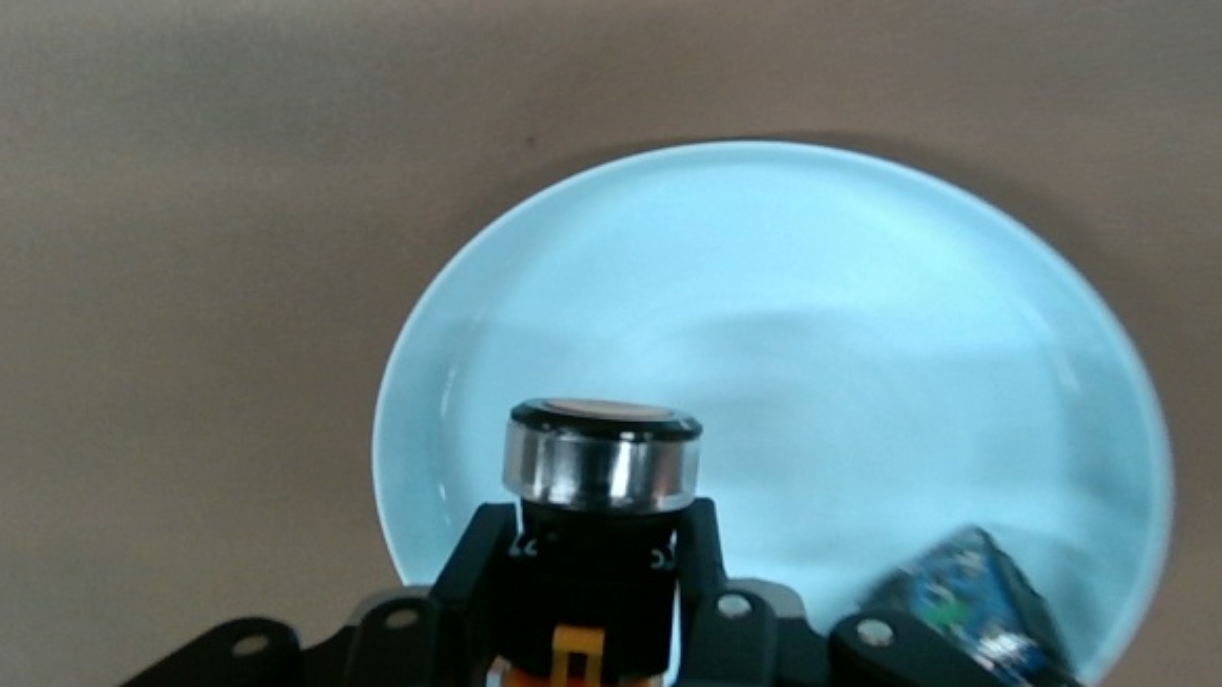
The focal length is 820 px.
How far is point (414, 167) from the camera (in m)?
0.194
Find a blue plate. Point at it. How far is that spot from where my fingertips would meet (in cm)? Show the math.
Where the fingertips would meet: pixel (593, 547), depth: about 16.4 cm
Blue plate: pixel (902, 376), depth: about 19.1 cm
Forward = object depth - fingertip depth = 19.1 - 16.4 = 2.7 cm
Right of the fingertips: about 7.1 cm
Down from the fingertips: about -3.0 cm
Straight-line distance = sqrt(forward^2 + right^2 + down^2) = sqrt(2.7^2 + 7.1^2 + (-3.0)^2) = 8.2 cm
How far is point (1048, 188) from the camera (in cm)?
17.6
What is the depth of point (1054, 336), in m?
0.178
